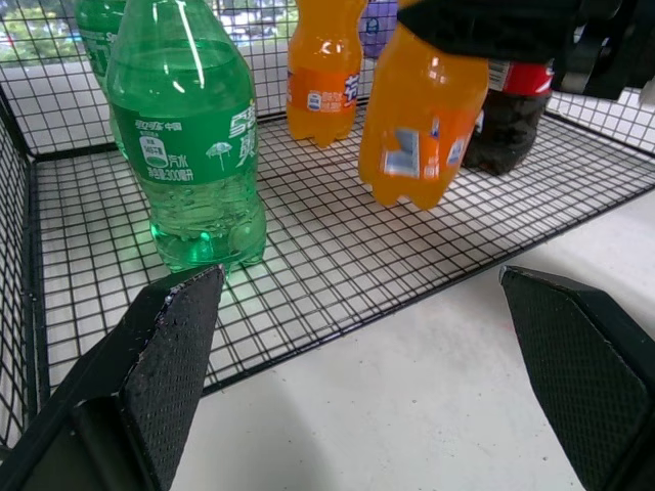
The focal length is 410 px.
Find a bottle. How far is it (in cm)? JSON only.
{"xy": [180, 86], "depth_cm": 16.5}
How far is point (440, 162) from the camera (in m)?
0.232
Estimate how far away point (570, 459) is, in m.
0.075
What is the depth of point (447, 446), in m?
0.162
